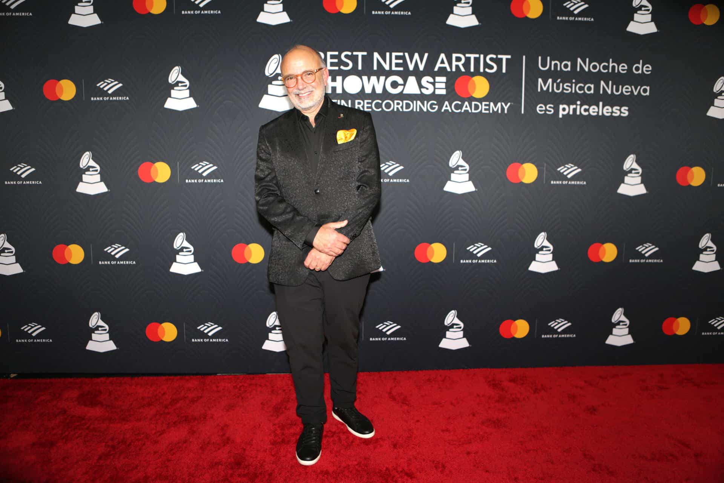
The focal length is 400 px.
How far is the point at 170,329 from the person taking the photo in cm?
266

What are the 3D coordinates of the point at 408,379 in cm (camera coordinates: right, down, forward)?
(30, 89, 259)

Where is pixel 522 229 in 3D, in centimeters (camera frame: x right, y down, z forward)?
(106, -8, 265)

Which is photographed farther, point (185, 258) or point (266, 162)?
point (185, 258)

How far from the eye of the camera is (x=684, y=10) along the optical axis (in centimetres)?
252

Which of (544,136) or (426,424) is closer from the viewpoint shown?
(426,424)

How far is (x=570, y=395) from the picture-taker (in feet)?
7.74

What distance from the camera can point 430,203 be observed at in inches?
102

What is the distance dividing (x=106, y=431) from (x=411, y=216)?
6.73ft

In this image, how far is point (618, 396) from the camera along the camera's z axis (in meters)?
2.35

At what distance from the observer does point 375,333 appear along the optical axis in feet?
8.79

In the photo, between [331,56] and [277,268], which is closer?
[277,268]

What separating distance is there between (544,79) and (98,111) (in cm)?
281

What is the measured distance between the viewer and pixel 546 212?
264 centimetres

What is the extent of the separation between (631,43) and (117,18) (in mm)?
3197

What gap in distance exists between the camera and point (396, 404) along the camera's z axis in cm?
228

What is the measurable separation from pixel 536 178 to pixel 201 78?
7.28 ft

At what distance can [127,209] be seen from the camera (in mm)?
2561

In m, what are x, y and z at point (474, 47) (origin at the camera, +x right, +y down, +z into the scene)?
(0.70, -1.21, 2.49)

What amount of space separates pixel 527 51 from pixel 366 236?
5.48 feet

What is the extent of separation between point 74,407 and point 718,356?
13.6 feet
